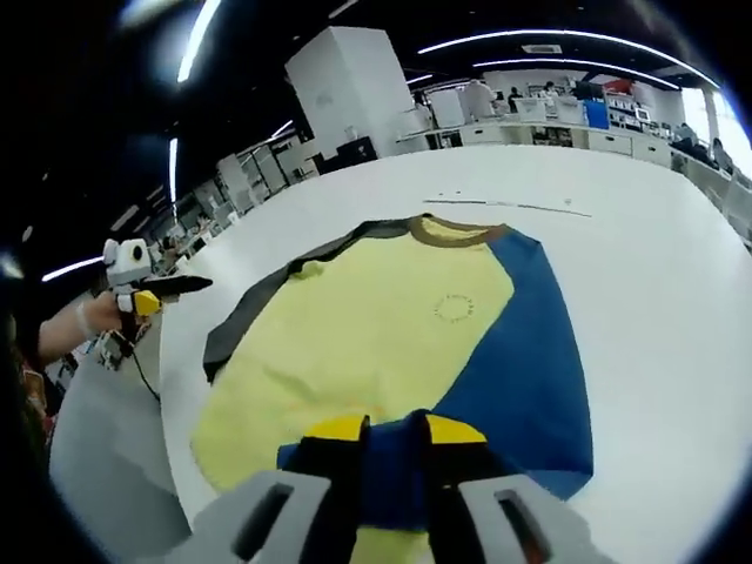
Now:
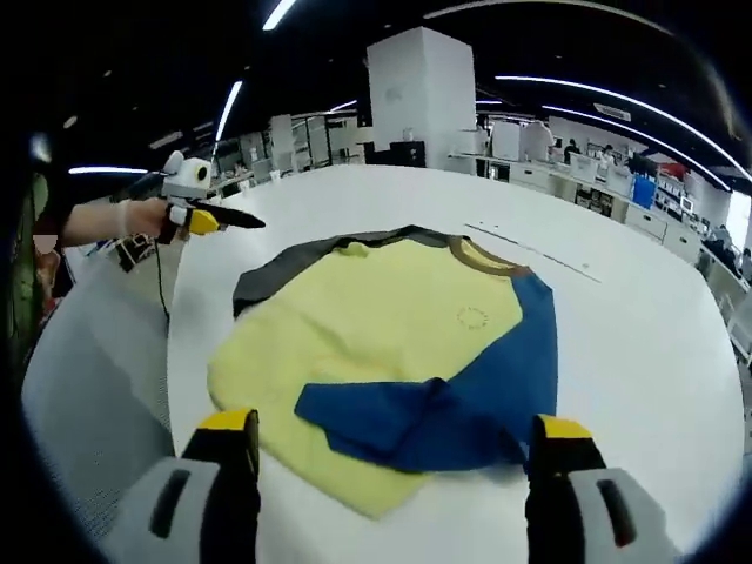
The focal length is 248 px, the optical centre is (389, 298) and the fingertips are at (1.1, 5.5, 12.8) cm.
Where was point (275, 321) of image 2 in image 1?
[239, 379]
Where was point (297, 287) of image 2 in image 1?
[256, 332]
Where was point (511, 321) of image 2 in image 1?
[502, 297]
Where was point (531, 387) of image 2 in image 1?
[547, 373]
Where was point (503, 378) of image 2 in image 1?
[509, 375]
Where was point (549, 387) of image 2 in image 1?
[570, 365]
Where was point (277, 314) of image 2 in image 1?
[240, 370]
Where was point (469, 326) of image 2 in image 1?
[452, 319]
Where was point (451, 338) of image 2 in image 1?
[433, 343]
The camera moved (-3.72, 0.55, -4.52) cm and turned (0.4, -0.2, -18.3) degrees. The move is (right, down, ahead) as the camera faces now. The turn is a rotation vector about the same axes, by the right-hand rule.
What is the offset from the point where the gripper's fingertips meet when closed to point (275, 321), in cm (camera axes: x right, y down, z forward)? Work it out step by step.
Match in image 1: (239, 379)
Lens distortion: too large to triangulate
Depth ≈ 23.1 cm
Right of the camera ≈ -11.5 cm
Down from the camera ≈ 2.4 cm
From the fingertips = (right, down, depth) - fingertips = (-11.5, 2.4, 23.1) - (1.1, 5.5, 12.8) = (-12.6, -3.1, 10.3) cm
Between the fingers? no
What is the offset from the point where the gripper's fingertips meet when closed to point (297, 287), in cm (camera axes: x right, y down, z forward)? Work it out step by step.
Match in image 1: (256, 332)
Lens distortion: too large to triangulate
Depth ≈ 28.7 cm
Right of the camera ≈ -11.2 cm
Down from the camera ≈ -1.3 cm
From the fingertips = (right, down, depth) - fingertips = (-11.2, -1.3, 28.7) - (1.1, 5.5, 12.8) = (-12.3, -6.8, 15.9) cm
Between the fingers? no
